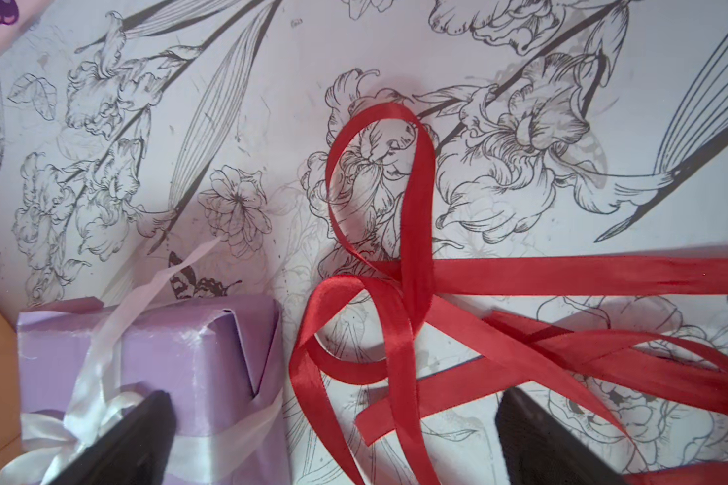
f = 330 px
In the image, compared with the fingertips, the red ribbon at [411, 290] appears higher.
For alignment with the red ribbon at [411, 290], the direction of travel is right.
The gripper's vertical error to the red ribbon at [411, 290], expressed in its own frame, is 3.3 cm down.
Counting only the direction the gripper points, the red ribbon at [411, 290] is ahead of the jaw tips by 9.5 cm.
